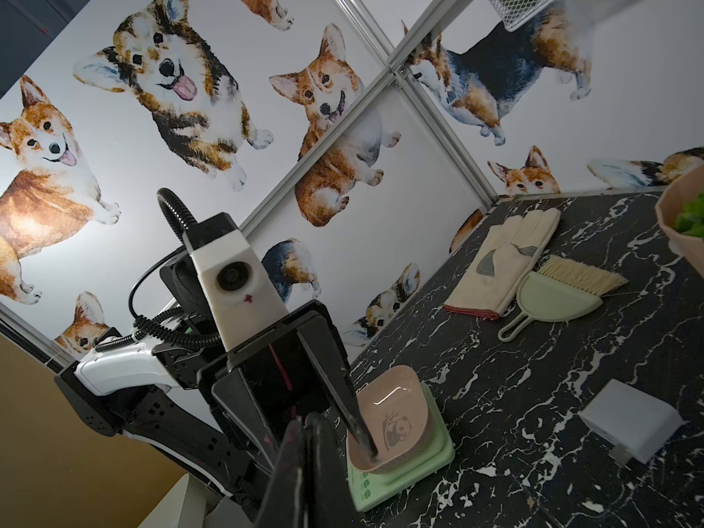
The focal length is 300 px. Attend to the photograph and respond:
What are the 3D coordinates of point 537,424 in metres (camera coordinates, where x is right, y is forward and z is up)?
(0.220, 0.389, -0.182)

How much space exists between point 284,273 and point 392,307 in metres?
0.318

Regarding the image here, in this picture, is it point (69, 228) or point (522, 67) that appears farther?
point (69, 228)

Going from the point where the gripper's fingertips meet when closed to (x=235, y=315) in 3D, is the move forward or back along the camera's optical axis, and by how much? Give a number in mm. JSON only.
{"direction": "forward", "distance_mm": 69}

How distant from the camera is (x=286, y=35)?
2.224 ft

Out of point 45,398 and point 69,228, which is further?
point 45,398

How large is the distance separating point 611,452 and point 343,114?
70.5 centimetres

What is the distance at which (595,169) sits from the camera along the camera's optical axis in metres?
0.601

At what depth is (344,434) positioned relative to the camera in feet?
1.924

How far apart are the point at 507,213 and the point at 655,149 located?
259mm

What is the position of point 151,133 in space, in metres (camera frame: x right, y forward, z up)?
(-0.461, 0.622, 0.278)

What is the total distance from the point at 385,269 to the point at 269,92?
506 millimetres

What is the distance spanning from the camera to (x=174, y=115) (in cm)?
63.1

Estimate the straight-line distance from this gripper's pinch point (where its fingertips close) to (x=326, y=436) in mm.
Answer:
13

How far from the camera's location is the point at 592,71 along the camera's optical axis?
0.493m

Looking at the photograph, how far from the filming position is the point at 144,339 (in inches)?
12.54

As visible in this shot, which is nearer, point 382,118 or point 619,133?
point 619,133

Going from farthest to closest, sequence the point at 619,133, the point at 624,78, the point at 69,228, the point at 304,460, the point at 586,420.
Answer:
the point at 69,228, the point at 619,133, the point at 624,78, the point at 586,420, the point at 304,460

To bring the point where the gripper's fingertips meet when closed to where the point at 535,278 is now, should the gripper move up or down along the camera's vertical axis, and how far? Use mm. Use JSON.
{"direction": "up", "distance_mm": 29}

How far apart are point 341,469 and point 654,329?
465mm

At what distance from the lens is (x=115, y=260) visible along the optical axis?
635mm

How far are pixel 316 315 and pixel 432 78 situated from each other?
70.6 cm

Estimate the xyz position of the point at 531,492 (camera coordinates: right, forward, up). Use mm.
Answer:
(191, 346, -230)

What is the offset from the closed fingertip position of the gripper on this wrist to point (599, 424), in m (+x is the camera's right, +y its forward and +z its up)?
(0.256, 0.236, -0.098)

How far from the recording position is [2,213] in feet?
1.825

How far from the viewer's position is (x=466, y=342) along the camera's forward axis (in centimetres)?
55.4

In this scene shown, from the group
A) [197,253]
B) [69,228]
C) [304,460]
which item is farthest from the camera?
[69,228]
